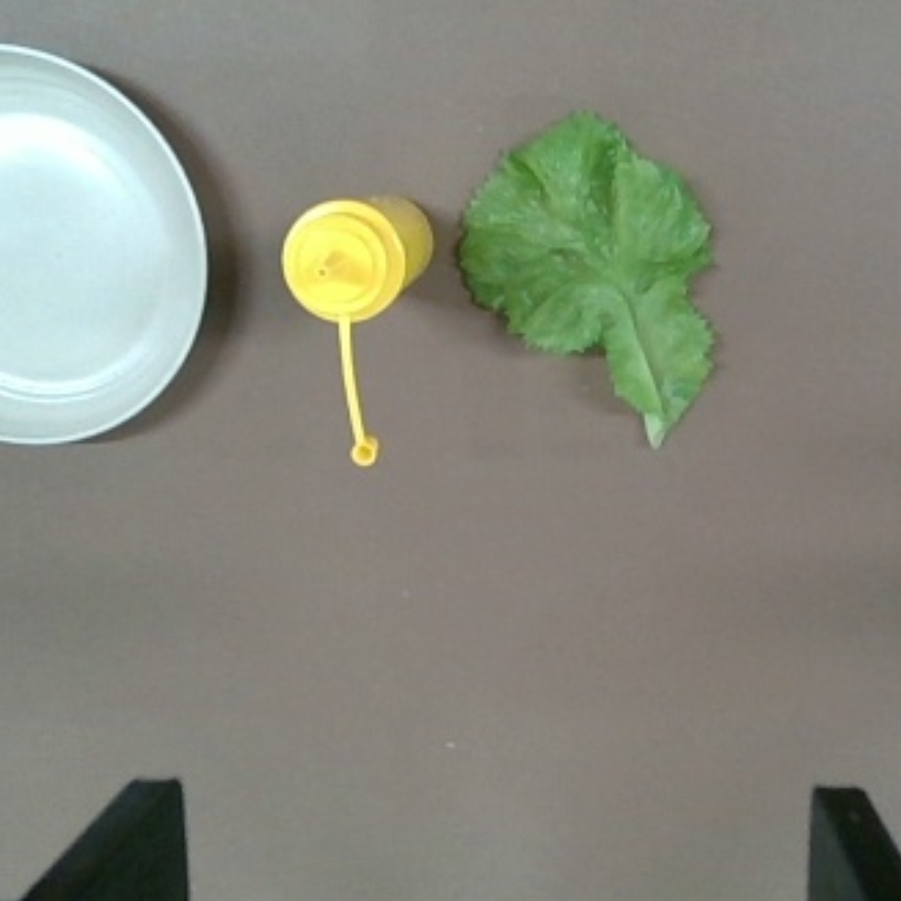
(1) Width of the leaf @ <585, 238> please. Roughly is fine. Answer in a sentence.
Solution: To fit around the leaf @ <585, 238>, the fingers should spread 14 centimetres.
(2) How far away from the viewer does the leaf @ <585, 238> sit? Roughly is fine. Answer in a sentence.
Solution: The leaf @ <585, 238> has a depth from the camera of 54 centimetres.
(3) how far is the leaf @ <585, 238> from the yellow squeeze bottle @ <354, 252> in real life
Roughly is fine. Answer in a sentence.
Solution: A string stretched from the yellow squeeze bottle @ <354, 252> to the leaf @ <585, 238> would measure 16 centimetres.
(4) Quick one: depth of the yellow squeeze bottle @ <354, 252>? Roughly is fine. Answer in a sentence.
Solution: The distance from the camera to the yellow squeeze bottle @ <354, 252> is 40 centimetres.
